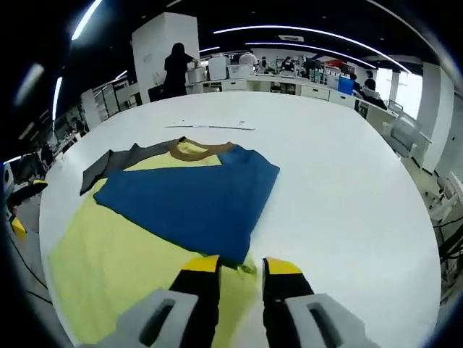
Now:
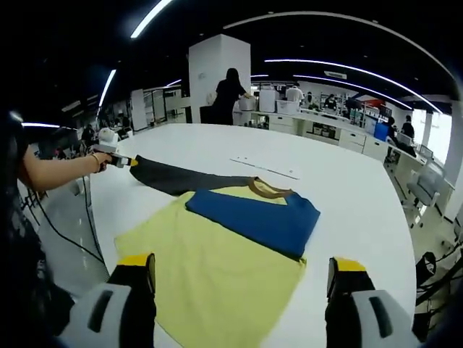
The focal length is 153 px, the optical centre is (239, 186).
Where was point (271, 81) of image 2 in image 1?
[223, 53]
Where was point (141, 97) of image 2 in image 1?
[91, 97]
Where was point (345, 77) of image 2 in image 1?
[302, 39]
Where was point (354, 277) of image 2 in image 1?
on the gripper
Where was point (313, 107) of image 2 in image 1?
[269, 71]
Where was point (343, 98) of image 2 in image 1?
[300, 61]
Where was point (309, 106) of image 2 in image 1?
[264, 71]
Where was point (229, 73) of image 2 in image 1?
[175, 48]
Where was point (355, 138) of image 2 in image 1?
[318, 93]
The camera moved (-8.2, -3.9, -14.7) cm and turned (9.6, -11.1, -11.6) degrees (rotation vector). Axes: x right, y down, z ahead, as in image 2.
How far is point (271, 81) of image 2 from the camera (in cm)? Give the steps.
Same point in image 1: (223, 53)
Lens distortion: too large to triangulate
Depth: about 529.8 cm
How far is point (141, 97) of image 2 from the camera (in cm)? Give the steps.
Same point in image 1: (91, 97)
Lens distortion: too large to triangulate
Depth: about 442.4 cm
